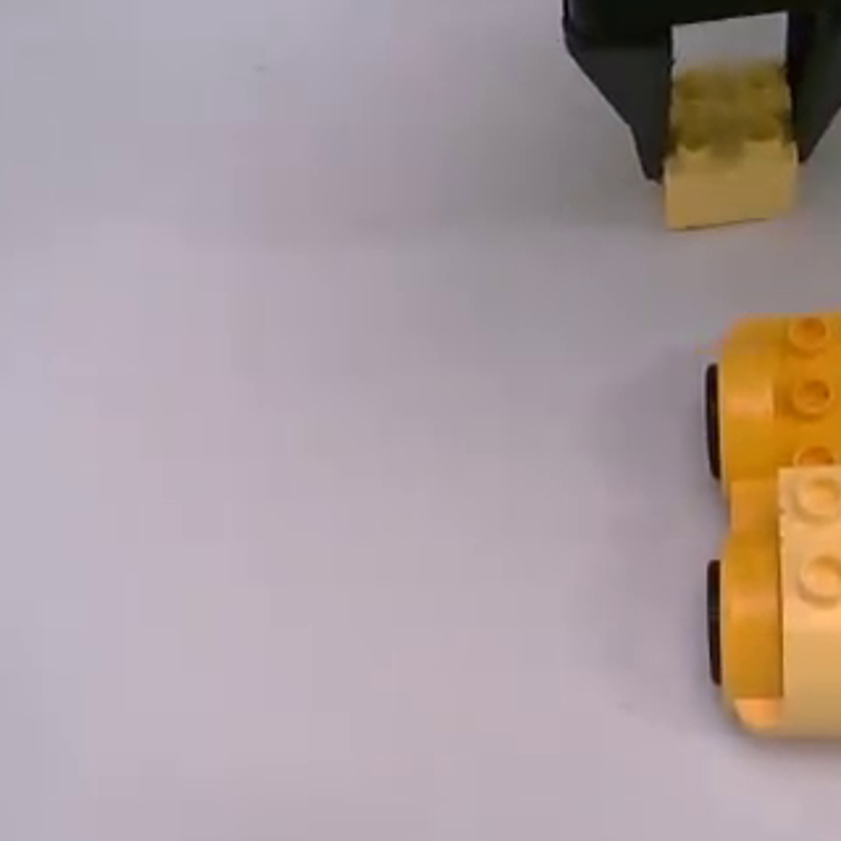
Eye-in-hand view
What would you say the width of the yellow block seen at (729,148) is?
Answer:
2.9 centimetres or so.
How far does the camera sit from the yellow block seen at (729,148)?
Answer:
Roughly 25.2 centimetres from the viewpoint.
